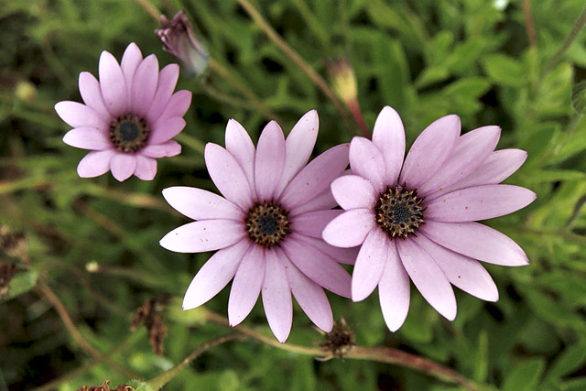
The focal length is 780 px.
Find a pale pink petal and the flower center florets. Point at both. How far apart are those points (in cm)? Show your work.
Pale pink petal: pixel (476, 242), depth ~ 20.8 cm
Flower center florets: pixel (399, 211), depth ~ 21.6 cm
Gap in the image plane ~ 2.1 cm
Depth gap = 21.6 - 20.8 = 0.8 cm
Total distance = sqrt(gap in the image plane**2 + depth gap**2) = sqrt(2.1**2 + 0.8**2) = 2.2 cm
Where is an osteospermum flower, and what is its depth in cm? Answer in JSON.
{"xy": [265, 226], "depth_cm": 22.3}
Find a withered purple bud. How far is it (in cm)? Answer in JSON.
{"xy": [183, 43], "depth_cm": 23.7}
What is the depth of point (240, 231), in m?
0.222
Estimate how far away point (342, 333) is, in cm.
22.0
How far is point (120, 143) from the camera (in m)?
0.232
